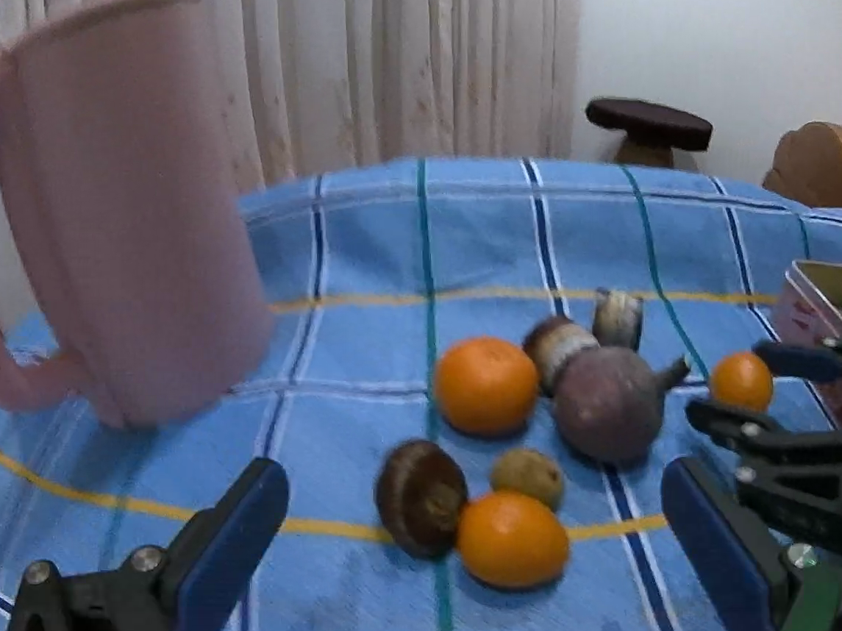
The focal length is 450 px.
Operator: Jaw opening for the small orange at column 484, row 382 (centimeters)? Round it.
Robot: About 5 centimeters
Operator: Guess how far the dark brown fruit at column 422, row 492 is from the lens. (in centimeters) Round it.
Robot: About 15 centimeters
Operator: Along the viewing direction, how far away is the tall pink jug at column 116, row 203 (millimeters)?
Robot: About 140 millimeters
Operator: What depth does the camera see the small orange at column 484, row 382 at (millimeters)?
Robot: About 188 millimeters
